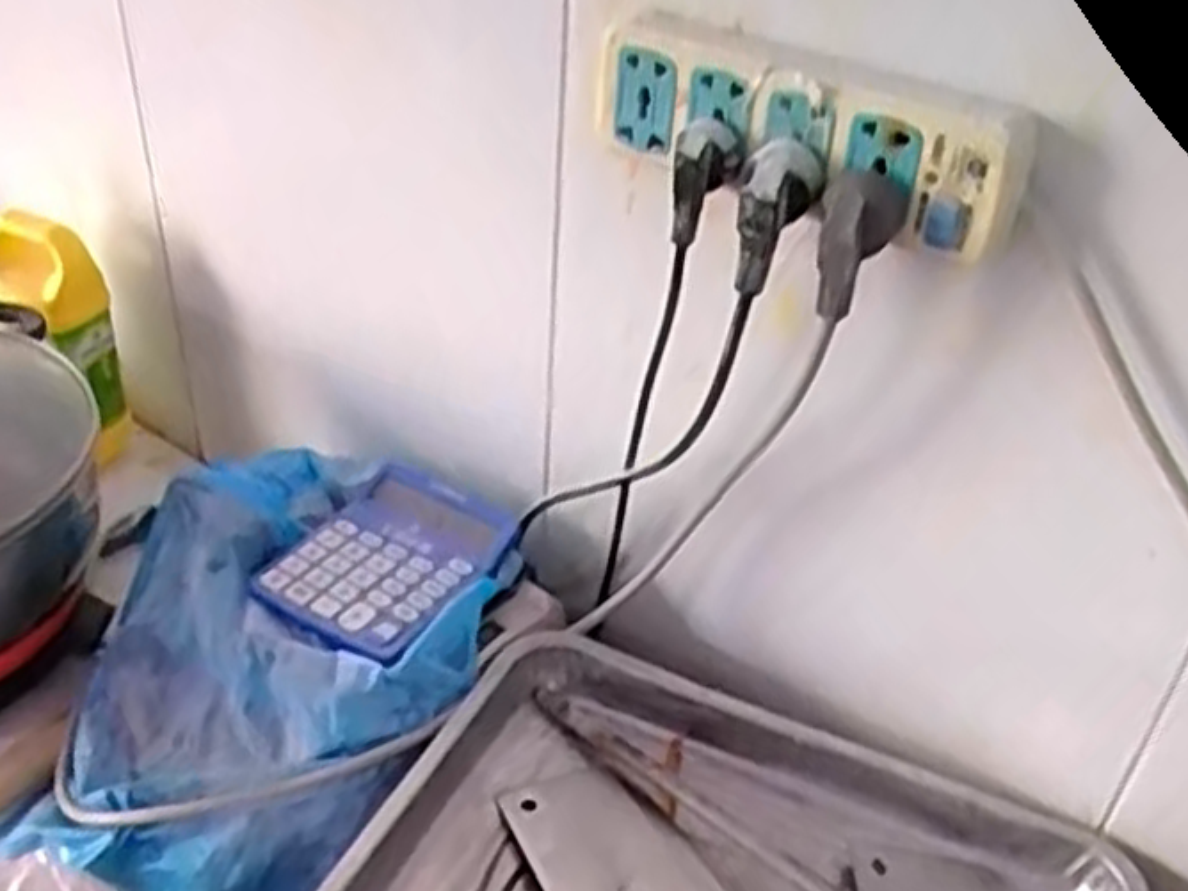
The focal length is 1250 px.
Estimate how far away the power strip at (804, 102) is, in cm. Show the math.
Opposite edges: (602, 63), (1025, 191)
True size ~ 21.1 cm
Size in pixels = sqrt((1025 - 602)**2 + (191 - 63)**2) = 442 px
Distance = focal length * true size / size in pixels = 1250 * 21.1 / 442 = 59.7 cm
